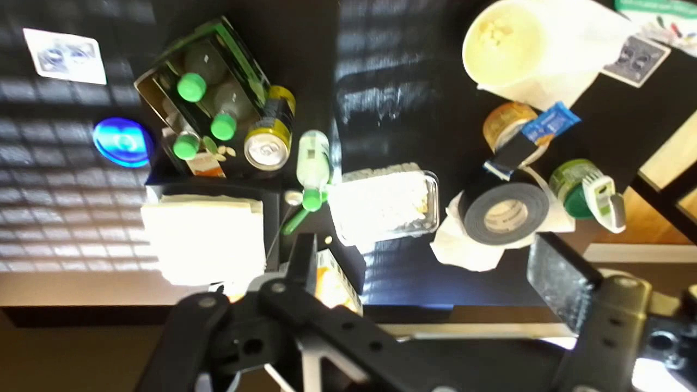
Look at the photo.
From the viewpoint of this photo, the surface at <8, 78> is 57.4 centimetres away.
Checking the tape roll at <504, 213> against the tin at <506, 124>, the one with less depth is the tin.
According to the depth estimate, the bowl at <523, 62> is 56.4 centimetres from the camera.
